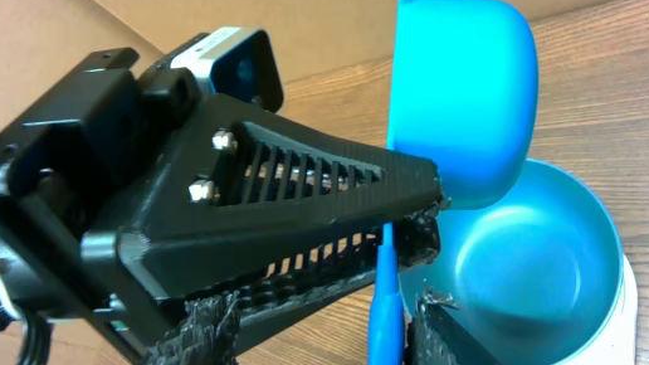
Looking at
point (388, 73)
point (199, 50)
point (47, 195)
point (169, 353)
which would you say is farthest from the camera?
point (388, 73)

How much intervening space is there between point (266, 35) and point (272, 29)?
1.736 feet

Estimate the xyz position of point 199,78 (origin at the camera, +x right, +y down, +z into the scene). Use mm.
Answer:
(-47, -39, 153)

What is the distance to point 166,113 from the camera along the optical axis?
0.122m

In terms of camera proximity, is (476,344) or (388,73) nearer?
(476,344)

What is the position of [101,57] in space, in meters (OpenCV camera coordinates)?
(-0.067, -0.038, 0.121)

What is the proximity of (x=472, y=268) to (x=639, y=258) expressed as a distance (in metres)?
0.133

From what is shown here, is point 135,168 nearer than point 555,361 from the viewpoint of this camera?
Yes

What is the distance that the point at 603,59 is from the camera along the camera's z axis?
0.423m

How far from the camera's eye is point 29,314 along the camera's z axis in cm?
12.1

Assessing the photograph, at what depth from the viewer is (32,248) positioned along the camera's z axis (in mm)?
93

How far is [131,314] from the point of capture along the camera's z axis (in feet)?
0.351

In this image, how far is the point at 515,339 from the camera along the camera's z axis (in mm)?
337

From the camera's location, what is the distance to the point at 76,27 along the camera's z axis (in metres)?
0.745

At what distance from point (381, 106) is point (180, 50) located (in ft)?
1.553

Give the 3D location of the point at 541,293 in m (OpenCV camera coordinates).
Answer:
(0.183, 0.094, 0.344)

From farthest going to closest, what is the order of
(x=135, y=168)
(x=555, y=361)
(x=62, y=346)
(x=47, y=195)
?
1. (x=62, y=346)
2. (x=555, y=361)
3. (x=135, y=168)
4. (x=47, y=195)

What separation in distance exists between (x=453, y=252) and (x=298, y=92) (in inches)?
19.19

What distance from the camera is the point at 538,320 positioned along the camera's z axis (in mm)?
336

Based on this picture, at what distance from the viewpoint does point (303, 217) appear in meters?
0.101

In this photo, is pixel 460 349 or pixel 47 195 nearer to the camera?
pixel 460 349

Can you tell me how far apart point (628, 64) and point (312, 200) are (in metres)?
0.450

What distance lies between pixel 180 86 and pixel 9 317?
87 mm
